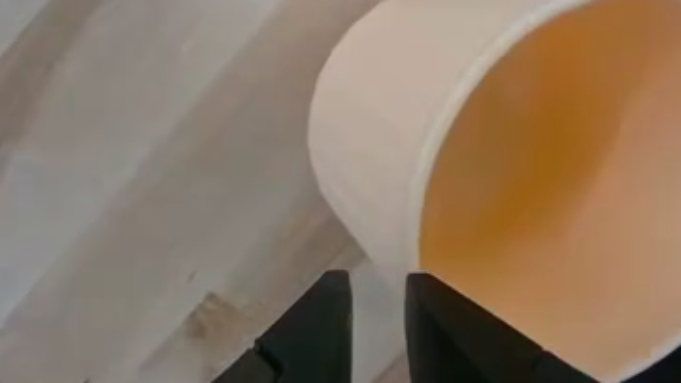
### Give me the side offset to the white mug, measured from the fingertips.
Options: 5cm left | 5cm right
5cm right

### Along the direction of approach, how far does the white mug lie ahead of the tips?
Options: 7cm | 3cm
7cm

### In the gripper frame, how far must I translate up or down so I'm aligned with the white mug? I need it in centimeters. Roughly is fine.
1cm up

